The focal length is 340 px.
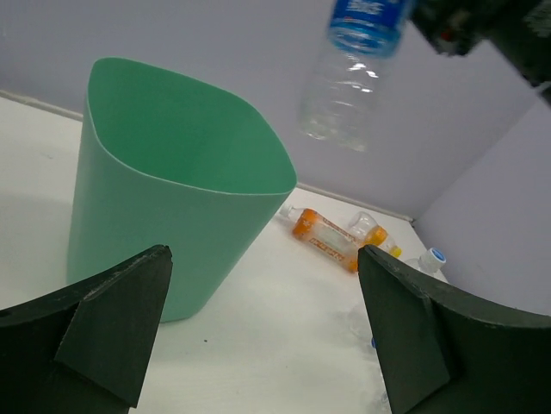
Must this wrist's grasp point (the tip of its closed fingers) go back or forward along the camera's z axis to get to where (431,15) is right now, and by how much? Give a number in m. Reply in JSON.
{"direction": "forward", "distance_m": 0.064}

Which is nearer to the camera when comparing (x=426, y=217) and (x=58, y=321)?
(x=58, y=321)

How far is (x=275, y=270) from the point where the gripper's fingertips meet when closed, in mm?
483

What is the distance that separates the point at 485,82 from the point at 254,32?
1.925 ft

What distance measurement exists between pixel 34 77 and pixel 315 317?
0.692 meters

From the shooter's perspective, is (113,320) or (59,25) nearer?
(113,320)

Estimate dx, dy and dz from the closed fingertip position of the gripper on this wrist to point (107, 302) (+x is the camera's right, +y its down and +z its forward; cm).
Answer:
(-4.1, 0.9, -5.7)

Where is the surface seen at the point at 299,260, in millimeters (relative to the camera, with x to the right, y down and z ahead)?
(43, 97, 681)

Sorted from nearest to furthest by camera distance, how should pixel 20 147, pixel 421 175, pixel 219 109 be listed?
pixel 219 109
pixel 20 147
pixel 421 175

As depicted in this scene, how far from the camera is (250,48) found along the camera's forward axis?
67.3cm

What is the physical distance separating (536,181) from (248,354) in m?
0.838

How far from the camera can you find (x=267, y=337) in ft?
1.676

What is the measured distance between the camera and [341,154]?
2.967 feet

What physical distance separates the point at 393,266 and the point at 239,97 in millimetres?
384

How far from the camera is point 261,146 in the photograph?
430 mm

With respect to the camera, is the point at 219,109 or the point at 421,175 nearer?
the point at 219,109

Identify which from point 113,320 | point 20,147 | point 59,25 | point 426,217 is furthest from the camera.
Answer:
point 426,217

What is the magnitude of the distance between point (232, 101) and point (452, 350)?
0.426 metres

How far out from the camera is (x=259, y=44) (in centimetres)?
67.0

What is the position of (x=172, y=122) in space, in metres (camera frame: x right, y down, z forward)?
(-0.139, -0.119, 0.444)

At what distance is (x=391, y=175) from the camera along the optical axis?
0.988m

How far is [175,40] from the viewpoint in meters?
0.637

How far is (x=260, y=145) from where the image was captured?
43.2 centimetres

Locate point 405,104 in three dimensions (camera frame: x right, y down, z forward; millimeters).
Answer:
(317, -265, 829)

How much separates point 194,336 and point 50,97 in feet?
1.852

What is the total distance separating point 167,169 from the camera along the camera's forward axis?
1.583 feet

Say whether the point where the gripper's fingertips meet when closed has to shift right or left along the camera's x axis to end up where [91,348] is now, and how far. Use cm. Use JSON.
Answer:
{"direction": "left", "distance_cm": 4.1}
